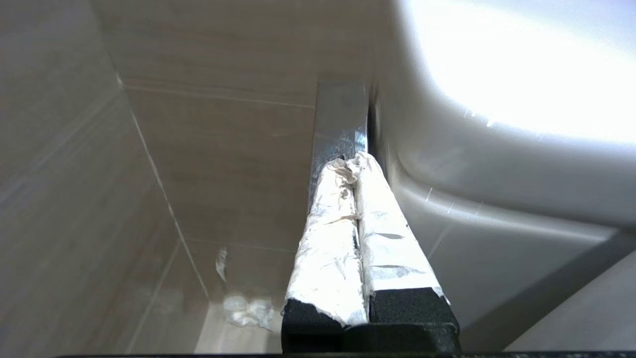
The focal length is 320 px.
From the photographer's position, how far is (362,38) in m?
0.355

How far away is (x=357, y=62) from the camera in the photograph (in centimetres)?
37.3

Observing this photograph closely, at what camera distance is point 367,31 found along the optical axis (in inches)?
13.81
